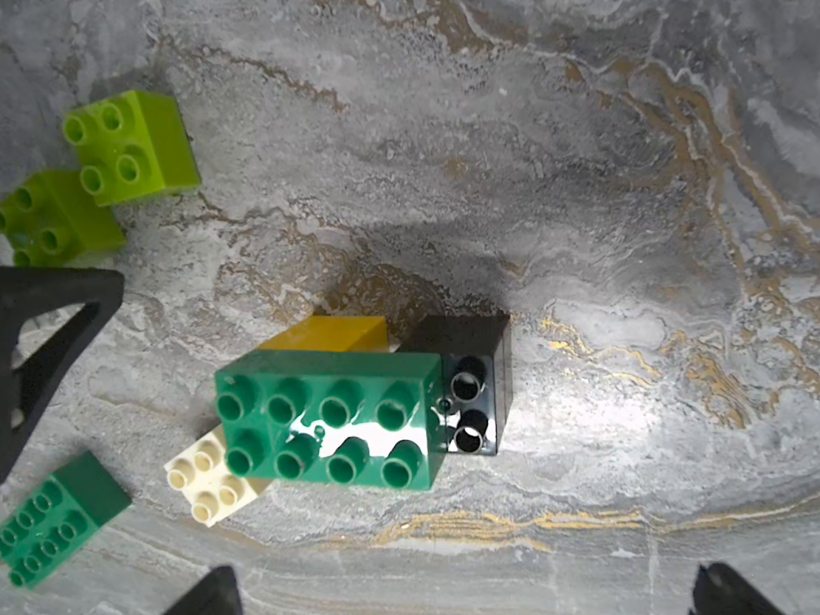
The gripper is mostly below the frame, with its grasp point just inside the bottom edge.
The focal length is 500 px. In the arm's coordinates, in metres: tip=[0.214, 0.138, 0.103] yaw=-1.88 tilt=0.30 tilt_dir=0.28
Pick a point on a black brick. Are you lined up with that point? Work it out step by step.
Black brick: at (473, 395)
Where the gripper would land: (518, 409)
Offset right in the image ≈ -0.011 m
Offset up in the image ≈ 0.016 m
Image right, in the arm's axes = (cos(yaw), sin(yaw)) = (cos(-1.88), sin(-1.88)) = (-0.304, -0.953)
Image up, in the arm's axes = (-sin(yaw), cos(yaw)) = (0.953, -0.304)
Move = offset right × image right + offset up × image up = -0.011 × (-0.304, -0.953) + 0.016 × (0.953, -0.304) = (0.019, 0.006) m
Target = tip + move = (0.214, 0.138) + (0.019, 0.006) = (0.233, 0.144) m
Distance to move = √(0.019² + 0.006²) = 0.01992 m
Lined up (within 0.02 m)? 0.01992 < 0.02, so yes
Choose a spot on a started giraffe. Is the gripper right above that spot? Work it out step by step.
Started giraffe: at (328, 417)
Where the gripper would land: (518, 409)
Offset right in the image ≈ -0.047 m
Offset up in the image ≈ 0.015 m
Image right, in the arm's axes = (cos(yaw), sin(yaw)) = (cos(-1.88), sin(-1.88)) = (-0.304, -0.953)
Image up, in the arm's axes = (-sin(yaw), cos(yaw)) = (0.953, -0.304)
Move = offset right × image right + offset up × image up = -0.047 × (-0.304, -0.953) + 0.015 × (0.953, -0.304) = (0.029, 0.040) m
Target = tip + move = (0.214, 0.138) + (0.029, 0.040) = (0.243, 0.178) m
Distance to move = √(0.029² + 0.040²) = 0.049 m
Lined up (within 0.02 m)? 0.049 ≥ 0.02, so no
